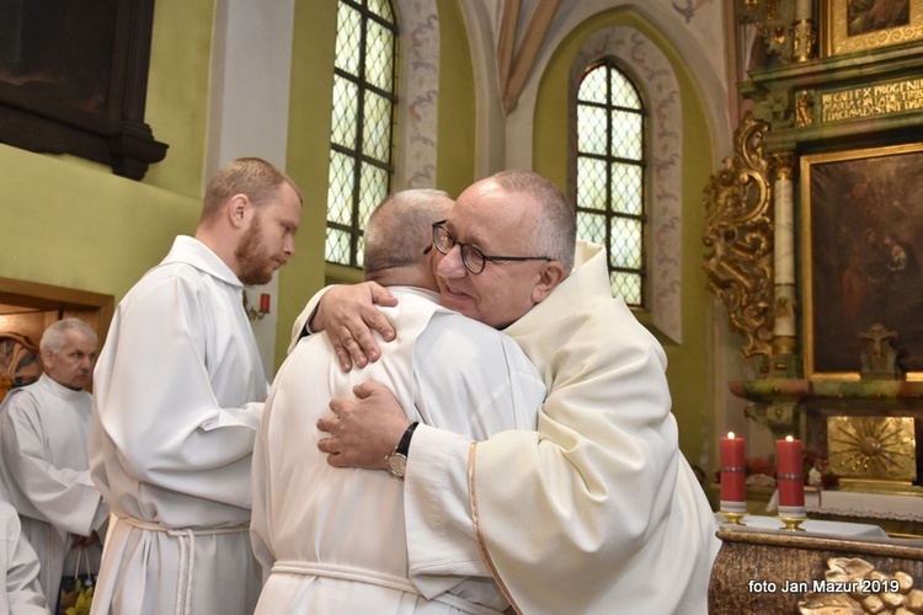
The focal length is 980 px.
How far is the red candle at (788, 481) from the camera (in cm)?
355.7
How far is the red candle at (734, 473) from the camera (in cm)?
378.7
